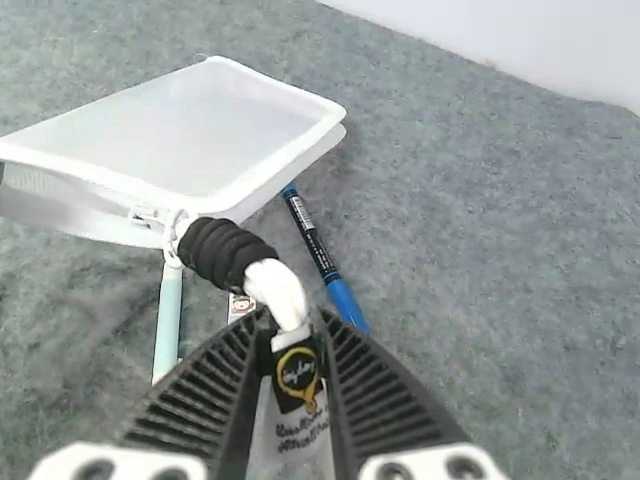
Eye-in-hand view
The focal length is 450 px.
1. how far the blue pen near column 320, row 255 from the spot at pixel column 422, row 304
7.3 cm
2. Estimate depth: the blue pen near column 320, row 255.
29.1 cm
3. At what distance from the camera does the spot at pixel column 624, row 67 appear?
38.8 cm
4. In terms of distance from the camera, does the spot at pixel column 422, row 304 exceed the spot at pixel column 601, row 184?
no
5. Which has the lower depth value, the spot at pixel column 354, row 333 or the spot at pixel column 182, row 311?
the spot at pixel column 354, row 333
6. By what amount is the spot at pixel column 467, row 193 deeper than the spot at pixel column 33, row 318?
8.5 cm
